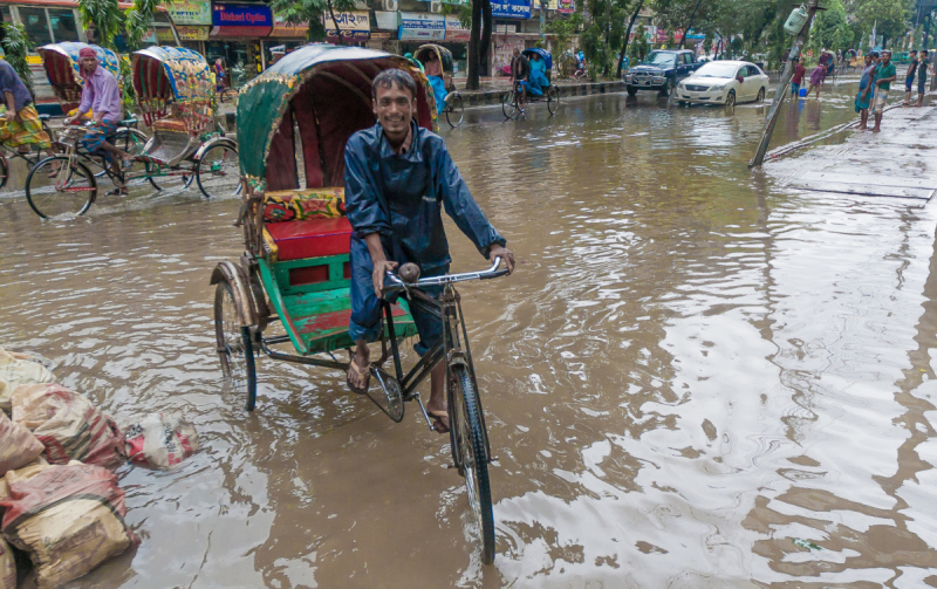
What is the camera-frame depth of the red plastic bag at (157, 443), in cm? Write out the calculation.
Opposite edges: (124, 440), (198, 440)
Actual size across the line of sight ≈ 34.8 cm
Apparent size = 198 - 124 = 74 px
Focal length ≈ 670 px
Depth = focal length × actual size / apparent size = 670 × 34.8 / 74 = 315.1 cm
